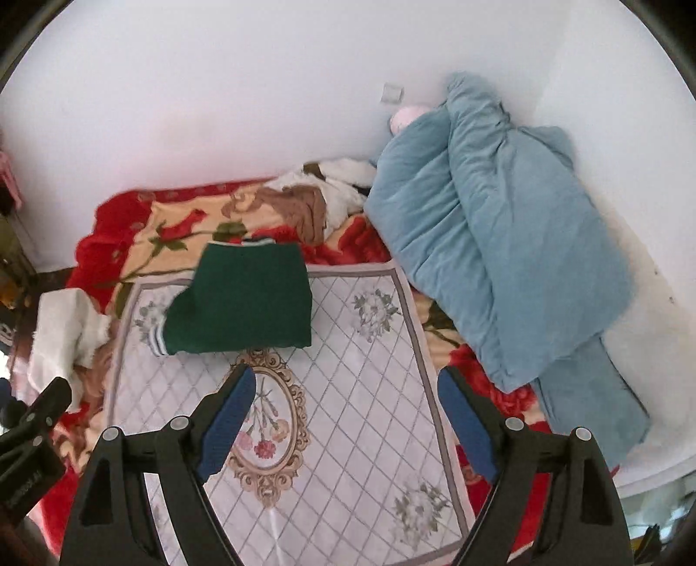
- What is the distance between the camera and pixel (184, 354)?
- 23.9 inches.
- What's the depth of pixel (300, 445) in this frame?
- 21.2 inches.
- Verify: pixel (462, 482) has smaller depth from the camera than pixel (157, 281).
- Yes.
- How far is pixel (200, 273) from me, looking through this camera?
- 23.5 inches.
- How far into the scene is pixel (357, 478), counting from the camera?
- 20.2 inches.
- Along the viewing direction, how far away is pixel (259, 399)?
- 22.8 inches.
